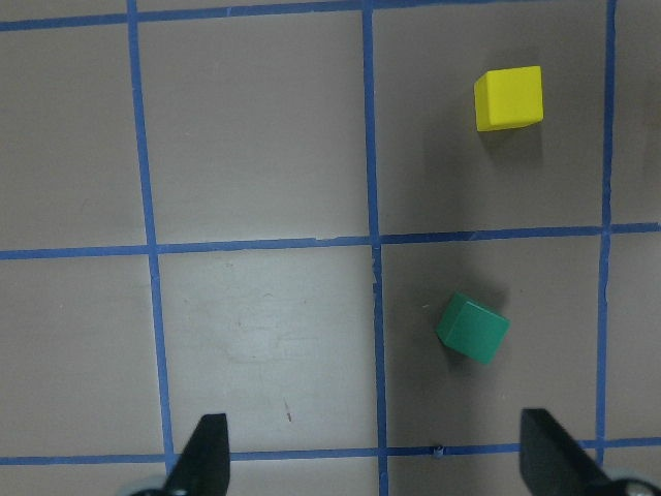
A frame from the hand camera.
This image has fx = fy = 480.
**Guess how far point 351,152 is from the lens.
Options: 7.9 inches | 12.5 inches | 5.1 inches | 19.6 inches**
19.6 inches

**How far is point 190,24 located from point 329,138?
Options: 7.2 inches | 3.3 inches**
7.2 inches

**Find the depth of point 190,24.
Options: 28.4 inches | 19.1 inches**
19.1 inches

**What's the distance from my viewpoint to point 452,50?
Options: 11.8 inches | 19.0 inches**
19.0 inches

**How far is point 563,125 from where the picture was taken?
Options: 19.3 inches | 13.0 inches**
19.3 inches

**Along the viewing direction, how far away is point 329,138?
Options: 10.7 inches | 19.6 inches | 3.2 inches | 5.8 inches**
19.6 inches

